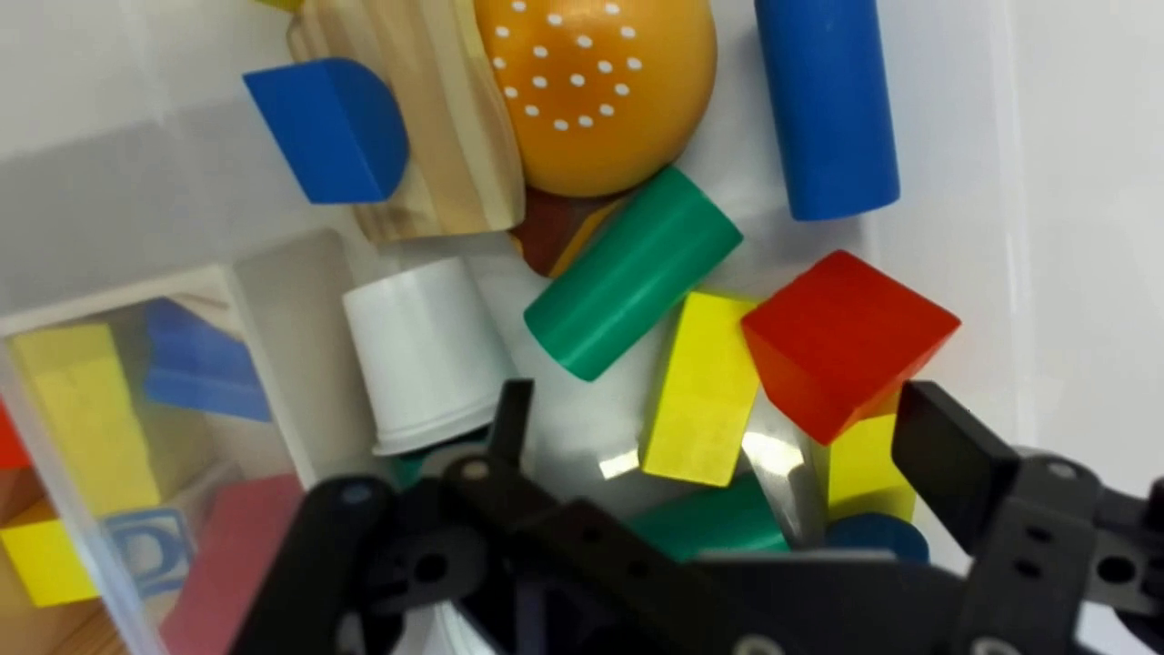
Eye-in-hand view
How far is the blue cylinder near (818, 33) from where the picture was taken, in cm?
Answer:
around 16.6 cm
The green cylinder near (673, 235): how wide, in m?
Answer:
around 0.027 m
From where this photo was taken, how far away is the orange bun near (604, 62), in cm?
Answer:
around 16.2 cm
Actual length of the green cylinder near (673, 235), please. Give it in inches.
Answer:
around 2.3 in
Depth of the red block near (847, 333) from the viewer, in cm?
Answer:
around 18.0 cm
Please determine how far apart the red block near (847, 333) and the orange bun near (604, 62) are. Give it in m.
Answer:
around 0.095 m
